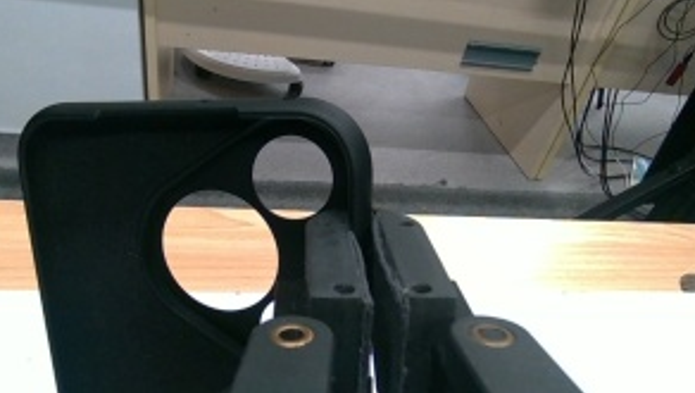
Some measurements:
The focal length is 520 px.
How far does pixel (89,227) lie from the point of view of this shot? A rough figure will do. Answer in a sentence.

The camera is 12 cm from pixel (89,227).

Which is closer to the camera if you compare pixel (460,144) and pixel (13,96)? Answer in a sentence.

Pixel (13,96) is closer to the camera.

Give me the range from the camera to pixel (608,210). A rough figure will do. Answer in a sentence.

Pixel (608,210) sits about 143 cm away.

Depth to pixel (622,325), please. A rough figure will do. Answer in a sentence.

I'd say 32 cm.

Camera distance of pixel (17,229)? A rough figure will do. Tell me briefly.

Roughly 30 cm from the viewpoint.

Estimate depth: pixel (351,103). A rough figure will do. Tell me briefly.

Somewhere near 191 cm.

how far pixel (460,144) from pixel (608,210)
A rough figure will do. Answer in a sentence.

They're about 54 cm apart.

